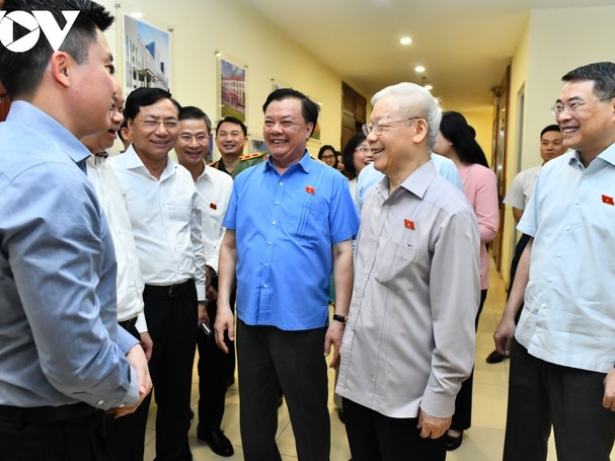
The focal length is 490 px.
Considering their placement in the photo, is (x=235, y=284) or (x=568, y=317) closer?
(x=568, y=317)

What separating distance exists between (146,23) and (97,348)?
3.33 meters

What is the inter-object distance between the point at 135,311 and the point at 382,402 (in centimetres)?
92

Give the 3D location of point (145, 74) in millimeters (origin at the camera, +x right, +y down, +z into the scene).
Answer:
(-1212, -1166, 3649)

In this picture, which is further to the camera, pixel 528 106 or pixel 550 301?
pixel 528 106

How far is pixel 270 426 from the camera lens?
2.10m

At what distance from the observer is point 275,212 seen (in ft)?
6.61

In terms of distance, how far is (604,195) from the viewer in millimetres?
1533

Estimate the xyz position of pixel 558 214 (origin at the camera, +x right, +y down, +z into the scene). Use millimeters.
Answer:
(838, -54, 1644)

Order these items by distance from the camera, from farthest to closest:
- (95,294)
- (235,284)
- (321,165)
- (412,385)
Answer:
(235,284)
(321,165)
(412,385)
(95,294)

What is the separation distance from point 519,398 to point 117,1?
11.1 feet

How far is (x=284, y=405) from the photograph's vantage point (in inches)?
124

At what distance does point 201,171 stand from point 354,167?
1404 millimetres

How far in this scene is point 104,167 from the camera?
5.98ft

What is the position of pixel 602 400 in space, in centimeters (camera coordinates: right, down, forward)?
(90, 52, 150)

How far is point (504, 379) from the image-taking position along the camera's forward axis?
359 centimetres

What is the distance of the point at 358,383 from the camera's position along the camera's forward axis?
5.00 ft

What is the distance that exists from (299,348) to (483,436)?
147 cm

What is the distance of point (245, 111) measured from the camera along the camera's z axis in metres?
5.38

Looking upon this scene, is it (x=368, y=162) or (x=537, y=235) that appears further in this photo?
(x=368, y=162)

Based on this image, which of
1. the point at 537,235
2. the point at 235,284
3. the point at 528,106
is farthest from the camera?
the point at 528,106

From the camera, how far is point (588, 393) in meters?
1.53

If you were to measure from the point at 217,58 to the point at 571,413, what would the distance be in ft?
13.9
